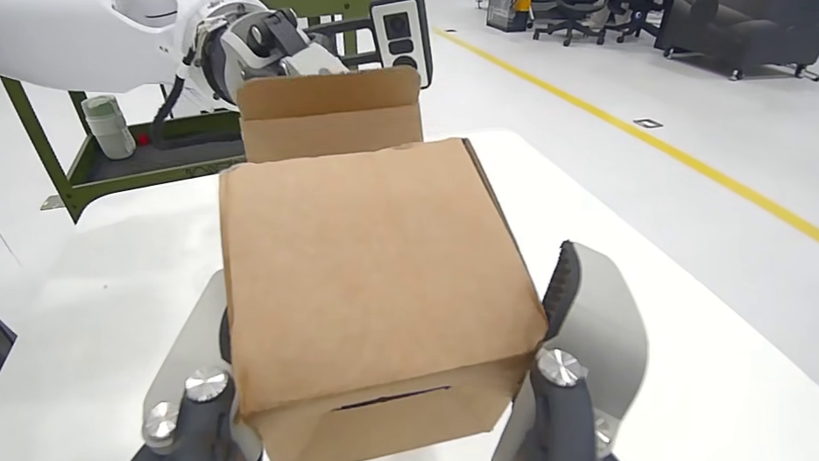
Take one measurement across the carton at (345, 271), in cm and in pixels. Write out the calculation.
True size ≈ 7.5 cm
Edges: (226, 282), (520, 255)
Size in the image = √((520 − 226)² + (282 − 255)²) = 295 px
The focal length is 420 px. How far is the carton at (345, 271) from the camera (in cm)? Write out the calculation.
Depth = focal length × true size / size in the image = 420 × 7.5 / 295 = 10.7 cm
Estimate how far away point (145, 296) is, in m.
0.39
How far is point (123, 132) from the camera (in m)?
1.02
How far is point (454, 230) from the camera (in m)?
0.12
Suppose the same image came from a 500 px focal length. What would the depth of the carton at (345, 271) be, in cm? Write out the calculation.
Depth = focal length × true size / size in the image = 500 × 7.5 / 295 = 12.7 cm
